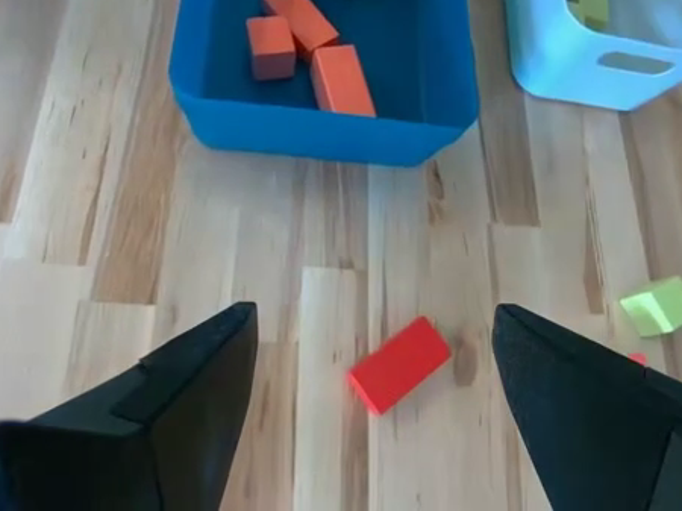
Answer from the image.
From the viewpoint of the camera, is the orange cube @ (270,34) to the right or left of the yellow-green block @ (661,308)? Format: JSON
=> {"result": "left"}
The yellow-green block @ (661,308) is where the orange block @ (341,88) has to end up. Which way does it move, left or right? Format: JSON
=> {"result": "right"}
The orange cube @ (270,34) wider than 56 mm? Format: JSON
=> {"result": false}
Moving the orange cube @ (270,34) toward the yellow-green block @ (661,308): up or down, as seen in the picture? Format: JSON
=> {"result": "down"}
